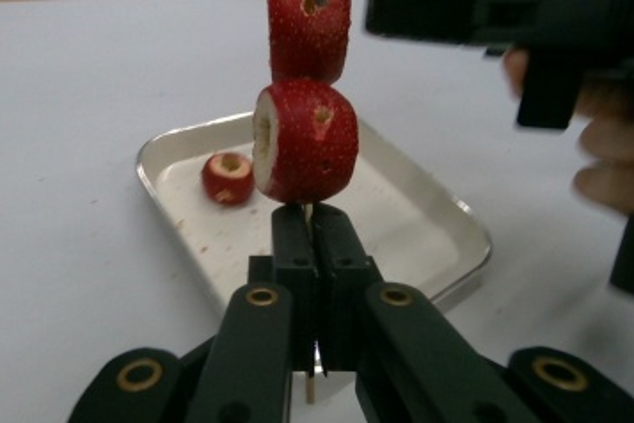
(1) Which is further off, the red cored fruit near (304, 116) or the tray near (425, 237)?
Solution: the tray
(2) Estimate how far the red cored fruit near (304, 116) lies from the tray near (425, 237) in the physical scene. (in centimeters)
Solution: 15.9 cm
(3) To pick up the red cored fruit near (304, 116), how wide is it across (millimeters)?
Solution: 25 mm
